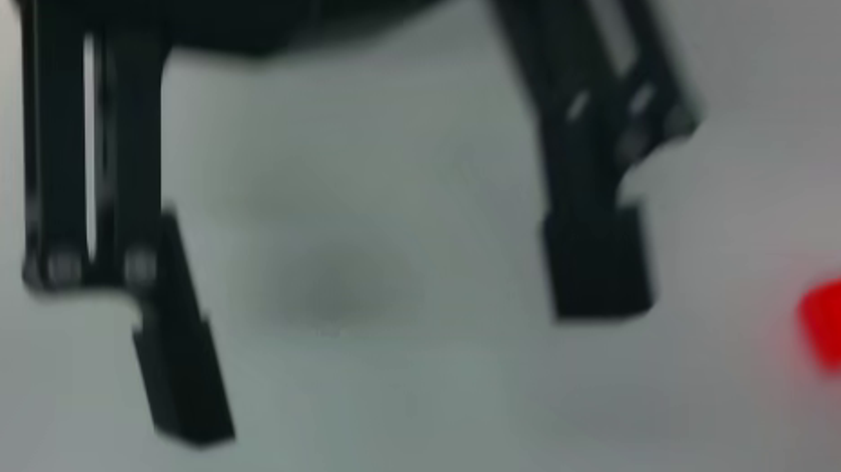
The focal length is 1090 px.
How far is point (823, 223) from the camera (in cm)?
24.3
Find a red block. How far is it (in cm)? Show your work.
Location: (834, 315)
Opposite edges: (831, 279), (831, 373)
Size in the image = 373 - 279 = 94 px
True size ≈ 2.0 cm
Distance = focal length × true size / size in the image = 1090 × 2.0 / 94 = 23.2 cm
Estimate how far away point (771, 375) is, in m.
0.235
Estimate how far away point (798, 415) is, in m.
0.232
